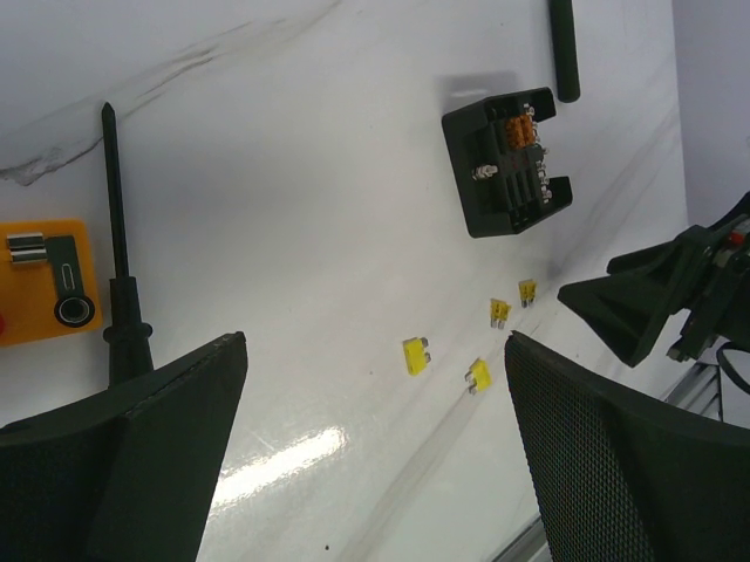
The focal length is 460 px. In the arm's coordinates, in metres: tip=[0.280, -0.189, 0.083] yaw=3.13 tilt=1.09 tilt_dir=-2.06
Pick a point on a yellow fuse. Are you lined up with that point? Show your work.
Yellow fuse: pixel (415, 348)
Spot straight below the gripper: (248, 325)
Offset right in the picture ≈ 0.106 m
Offset up in the picture ≈ -0.018 m
Picture right, in the arm's axes = (cos(yaw), sin(yaw)) = (cos(3.13), sin(3.13)) = (-1.000, 0.012)
Picture up, in the arm's axes = (-sin(yaw), cos(yaw)) = (-0.012, -1.000)
Move = offset right * picture right + offset up * picture up = 0.106 * (-1.000, 0.012) + (-0.018) * (-0.012, -1.000) = (-0.106, 0.019) m
Goal = tip + move = (0.280, -0.189) + (-0.106, 0.019) = (0.174, -0.170) m
Length of the move = sqrt((-0.106)^2 + 0.019^2) = 0.108 m
Lined up (within 0.02 m)? 0.108 >= 0.02, so no
